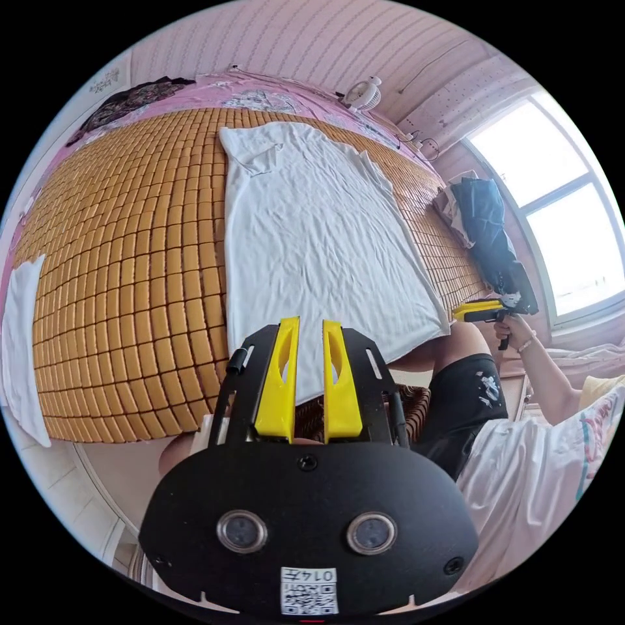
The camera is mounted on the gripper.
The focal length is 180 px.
- how much further is the spot at column 404, row 176 than the spot at column 322, row 301 from the cam
Use cm. Just the number.
= 32.0
- is the spot at column 430, row 284 behind the spot at column 259, row 390 depth-wise
Return a boolean.
= true
- The spot at column 430, row 222 or the spot at column 293, row 288, which one's closer?
= spot at column 293, row 288
- The spot at column 395, row 336 — depth in cm? Just the number.
= 33.9
- What's the distance between the spot at column 404, row 176 and the spot at column 322, row 301 in cm? Just the number.
= 79.0
- how far is the spot at column 430, row 222 from the spot at column 293, row 288 in real life
Use cm. Just the number.
= 64.9
- How far would I have to move to get from the spot at column 395, row 336 to the spot at column 259, row 390 in a straight line in cm? Just the number.
= 32.4
